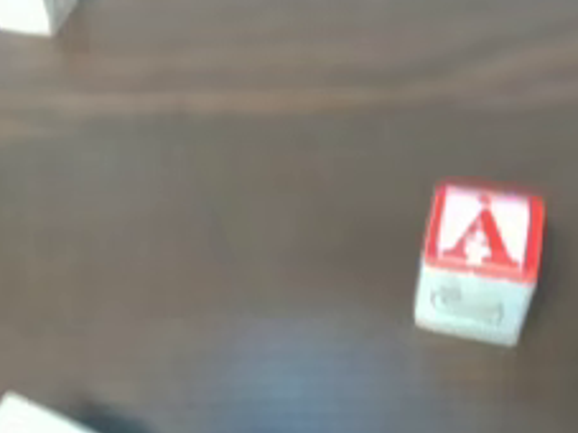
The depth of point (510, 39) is 33.6 cm.
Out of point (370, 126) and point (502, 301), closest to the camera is point (502, 301).
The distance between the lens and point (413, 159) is 29.7 cm.
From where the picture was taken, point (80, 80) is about 33.4 cm away.
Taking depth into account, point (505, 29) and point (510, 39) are 0.7 cm apart.
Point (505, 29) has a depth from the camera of 34.0 cm.
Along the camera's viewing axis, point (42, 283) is 26.7 cm out.
